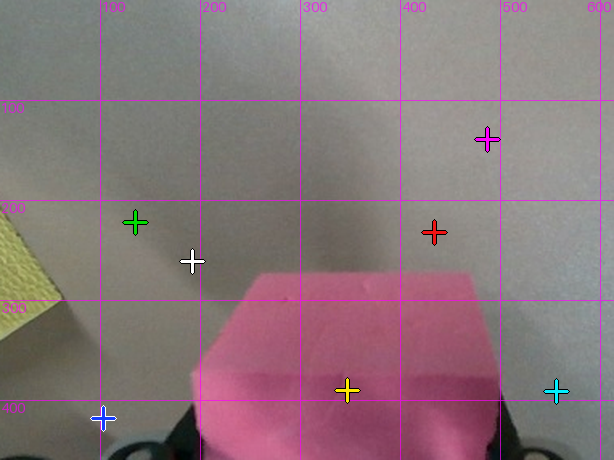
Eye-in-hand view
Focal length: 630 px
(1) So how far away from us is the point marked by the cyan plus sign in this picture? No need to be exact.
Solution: About 246 millimetres
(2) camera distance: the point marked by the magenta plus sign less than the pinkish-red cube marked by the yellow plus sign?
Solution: No
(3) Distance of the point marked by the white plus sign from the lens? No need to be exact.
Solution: About 257 millimetres
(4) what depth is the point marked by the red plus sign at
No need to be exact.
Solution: About 239 millimetres
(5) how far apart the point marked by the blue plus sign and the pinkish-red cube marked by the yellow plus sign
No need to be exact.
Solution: About 192 millimetres
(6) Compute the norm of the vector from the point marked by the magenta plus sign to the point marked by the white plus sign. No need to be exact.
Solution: About 125 millimetres
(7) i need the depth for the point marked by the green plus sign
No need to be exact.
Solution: About 257 millimetres
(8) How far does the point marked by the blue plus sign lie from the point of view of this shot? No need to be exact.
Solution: About 279 millimetres
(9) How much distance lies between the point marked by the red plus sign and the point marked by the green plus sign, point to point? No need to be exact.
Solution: About 118 millimetres
